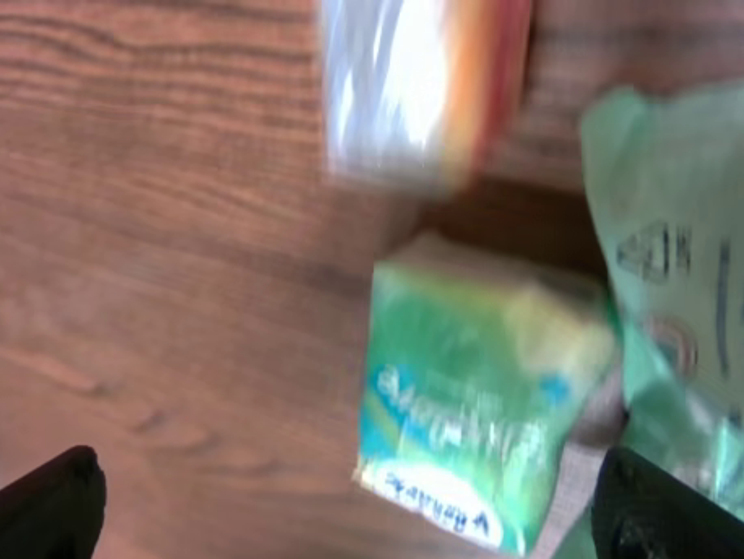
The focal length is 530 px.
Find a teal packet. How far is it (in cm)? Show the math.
Position in the image: (493, 343)
Endpoints: (368, 367), (572, 422)
Span in pixels = √((572 − 368)² + (422 − 367)²) = 211 px
True span ≈ 4.7 cm
Depth = focal length × true span ÷ span in pixels = 530 × 4.7 ÷ 211 = 11.8 cm
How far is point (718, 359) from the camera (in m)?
0.090
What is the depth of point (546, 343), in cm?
10.9
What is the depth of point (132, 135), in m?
0.177
